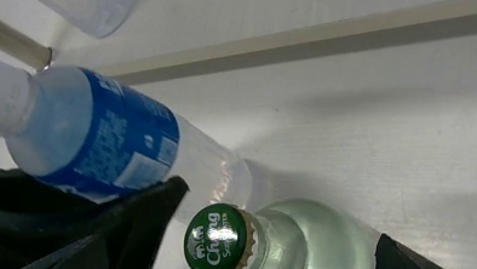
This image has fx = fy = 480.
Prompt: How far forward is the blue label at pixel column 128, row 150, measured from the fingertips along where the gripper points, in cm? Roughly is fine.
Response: 9 cm

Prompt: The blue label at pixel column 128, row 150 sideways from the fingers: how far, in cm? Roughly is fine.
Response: Left 6 cm

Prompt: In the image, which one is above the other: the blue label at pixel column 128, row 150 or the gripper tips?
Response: The blue label at pixel column 128, row 150

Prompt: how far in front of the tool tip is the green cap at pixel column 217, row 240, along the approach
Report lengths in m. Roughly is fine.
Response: 0.01 m

